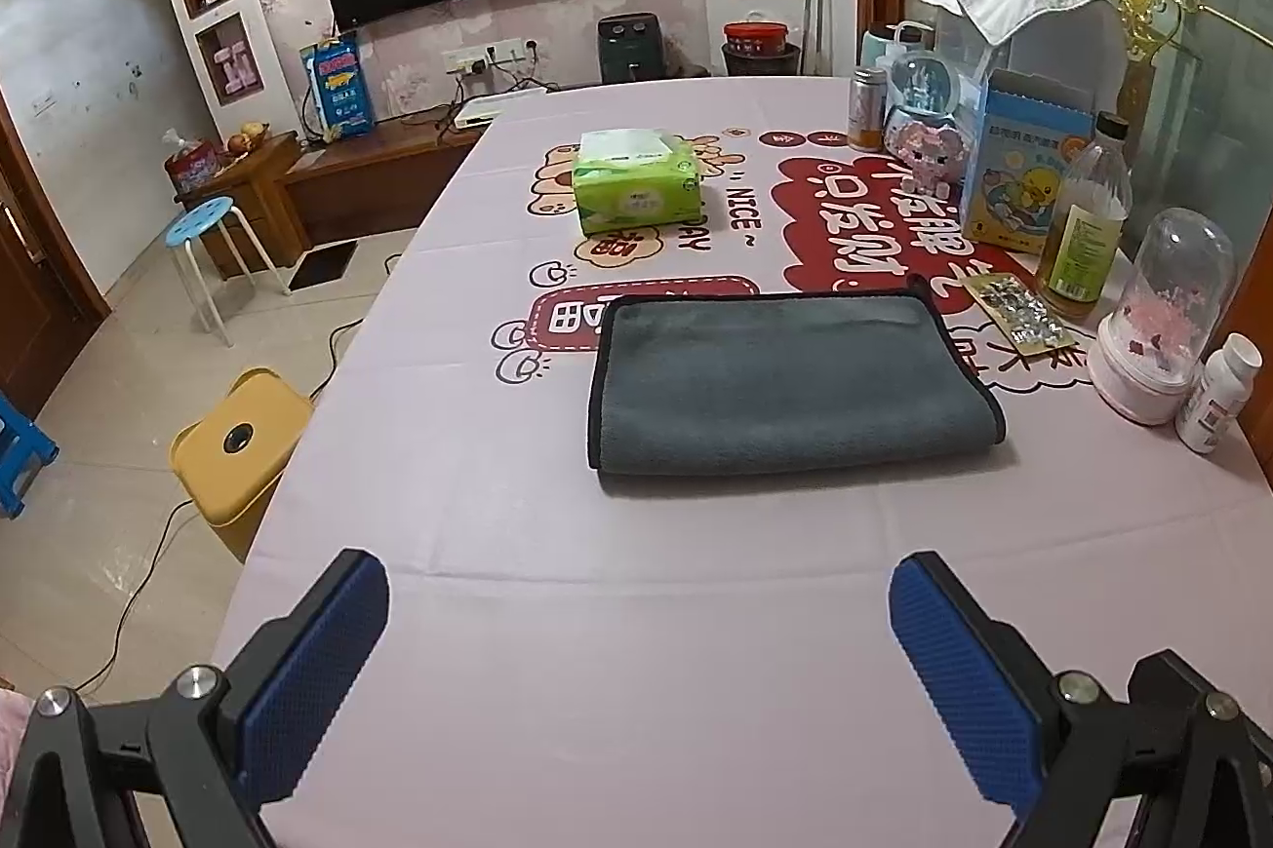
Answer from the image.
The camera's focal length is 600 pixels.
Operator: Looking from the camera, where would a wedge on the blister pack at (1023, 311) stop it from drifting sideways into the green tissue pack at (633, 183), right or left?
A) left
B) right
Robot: A)
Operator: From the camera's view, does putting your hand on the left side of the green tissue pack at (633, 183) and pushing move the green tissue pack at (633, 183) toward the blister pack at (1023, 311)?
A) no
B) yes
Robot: B)
